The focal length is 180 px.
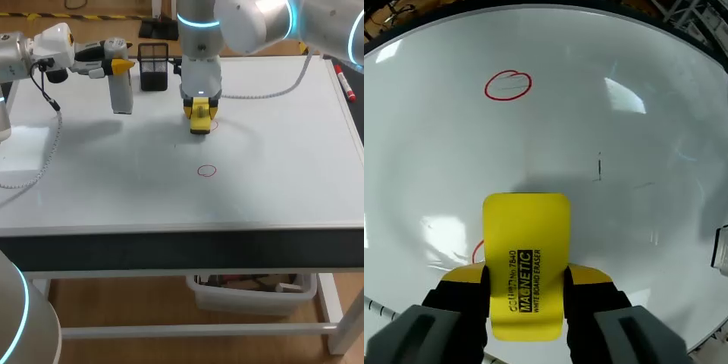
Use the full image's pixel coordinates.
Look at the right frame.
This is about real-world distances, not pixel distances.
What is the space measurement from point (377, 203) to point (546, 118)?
0.613 feet

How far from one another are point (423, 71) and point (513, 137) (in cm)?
13.9

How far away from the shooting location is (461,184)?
13.7cm

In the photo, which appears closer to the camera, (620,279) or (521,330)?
(521,330)

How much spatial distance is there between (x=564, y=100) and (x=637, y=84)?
9.2 cm

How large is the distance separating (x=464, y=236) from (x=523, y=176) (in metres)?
0.069

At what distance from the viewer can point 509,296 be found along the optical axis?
0.087 meters

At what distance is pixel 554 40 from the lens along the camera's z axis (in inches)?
6.28

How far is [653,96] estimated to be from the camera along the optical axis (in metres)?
0.163

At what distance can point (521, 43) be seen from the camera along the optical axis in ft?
0.511

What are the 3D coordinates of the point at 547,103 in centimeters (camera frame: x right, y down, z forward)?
(0.2, -6.9, 15.0)

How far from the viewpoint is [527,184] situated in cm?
14.2

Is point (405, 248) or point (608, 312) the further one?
point (405, 248)

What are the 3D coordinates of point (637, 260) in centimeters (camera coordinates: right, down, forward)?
(8.8, 7.2, 14.5)

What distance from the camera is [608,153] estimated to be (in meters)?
0.151

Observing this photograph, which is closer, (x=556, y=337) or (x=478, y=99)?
(x=556, y=337)

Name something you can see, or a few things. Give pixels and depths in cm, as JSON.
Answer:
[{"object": "eraser", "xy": [527, 235], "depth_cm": 9.2}]

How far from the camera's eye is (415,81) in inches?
5.57
